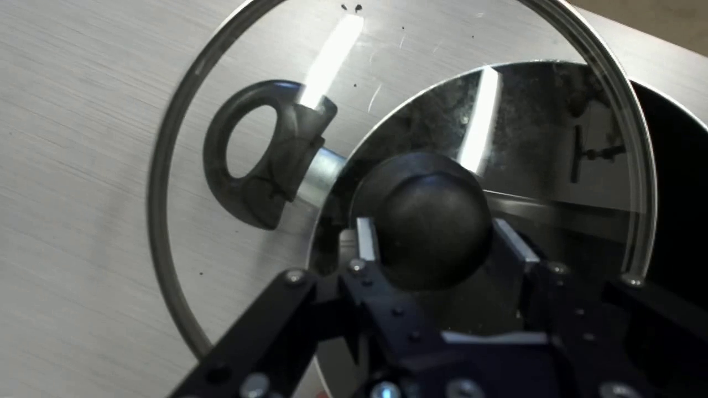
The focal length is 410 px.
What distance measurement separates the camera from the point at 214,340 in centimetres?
33.1

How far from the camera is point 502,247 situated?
0.499 feet

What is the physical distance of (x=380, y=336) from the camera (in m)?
0.09

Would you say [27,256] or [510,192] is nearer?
[510,192]

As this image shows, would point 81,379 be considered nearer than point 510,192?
No

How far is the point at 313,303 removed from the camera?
0.11 metres

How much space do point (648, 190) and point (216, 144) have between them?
0.23 m

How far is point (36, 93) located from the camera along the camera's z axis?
33.5 cm

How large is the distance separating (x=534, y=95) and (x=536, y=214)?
0.06 meters

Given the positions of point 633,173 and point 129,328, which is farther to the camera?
point 129,328

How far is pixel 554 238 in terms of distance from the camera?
0.716 feet

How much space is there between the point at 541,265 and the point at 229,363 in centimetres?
9.7

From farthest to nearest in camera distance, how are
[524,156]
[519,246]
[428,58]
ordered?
[428,58], [524,156], [519,246]

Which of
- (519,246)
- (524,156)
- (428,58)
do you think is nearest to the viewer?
(519,246)

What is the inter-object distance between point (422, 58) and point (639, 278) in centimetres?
25.2

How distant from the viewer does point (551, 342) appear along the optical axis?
0.312 feet

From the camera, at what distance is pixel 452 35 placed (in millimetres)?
327

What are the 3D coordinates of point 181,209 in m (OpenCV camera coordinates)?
(-0.141, 0.007, 0.331)

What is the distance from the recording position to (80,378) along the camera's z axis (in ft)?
1.10

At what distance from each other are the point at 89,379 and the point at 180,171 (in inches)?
7.41

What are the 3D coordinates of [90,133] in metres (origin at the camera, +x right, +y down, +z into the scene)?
(-0.217, -0.055, 0.334)

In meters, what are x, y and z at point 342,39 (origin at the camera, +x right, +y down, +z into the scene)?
(-0.010, -0.131, 0.330)

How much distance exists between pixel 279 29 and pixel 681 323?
320 millimetres
